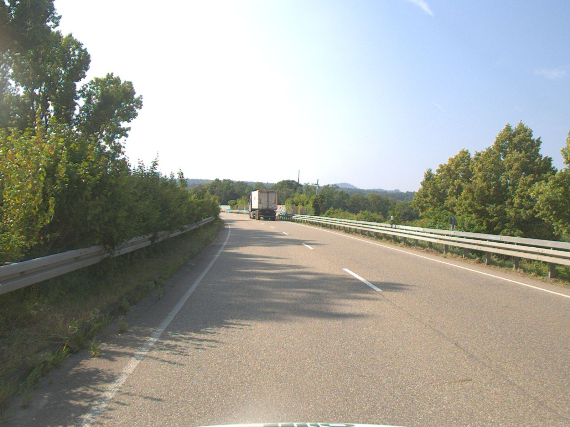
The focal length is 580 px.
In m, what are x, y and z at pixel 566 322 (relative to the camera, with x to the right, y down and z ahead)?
(3.97, 1.47, 8.16)

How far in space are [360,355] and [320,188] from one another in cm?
7133

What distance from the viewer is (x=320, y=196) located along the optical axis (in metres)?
76.7

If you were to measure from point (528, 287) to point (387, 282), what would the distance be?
2.91m

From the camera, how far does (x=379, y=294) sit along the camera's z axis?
35.4 feet

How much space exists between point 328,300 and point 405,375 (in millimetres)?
4435

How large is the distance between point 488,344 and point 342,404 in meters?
2.88

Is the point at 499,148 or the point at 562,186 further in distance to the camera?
the point at 499,148

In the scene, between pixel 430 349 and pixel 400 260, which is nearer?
pixel 430 349

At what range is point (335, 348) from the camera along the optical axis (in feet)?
21.3

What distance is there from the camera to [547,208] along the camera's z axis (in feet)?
99.9

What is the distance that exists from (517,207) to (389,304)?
1406 inches

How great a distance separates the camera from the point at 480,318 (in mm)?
8450

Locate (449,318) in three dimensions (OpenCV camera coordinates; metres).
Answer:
(2.36, 1.43, 8.28)

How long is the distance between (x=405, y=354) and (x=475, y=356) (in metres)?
0.75

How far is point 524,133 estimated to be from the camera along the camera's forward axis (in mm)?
44565

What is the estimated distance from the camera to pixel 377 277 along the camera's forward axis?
44.0 feet

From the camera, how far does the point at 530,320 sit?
8318mm

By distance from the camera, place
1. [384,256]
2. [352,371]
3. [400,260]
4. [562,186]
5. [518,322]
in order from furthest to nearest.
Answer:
1. [562,186]
2. [384,256]
3. [400,260]
4. [518,322]
5. [352,371]

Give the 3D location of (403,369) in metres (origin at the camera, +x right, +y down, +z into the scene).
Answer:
(1.16, 1.45, 5.64)

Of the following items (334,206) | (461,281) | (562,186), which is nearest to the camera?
(461,281)

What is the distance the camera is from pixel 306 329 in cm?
748

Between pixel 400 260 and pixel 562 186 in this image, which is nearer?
pixel 400 260
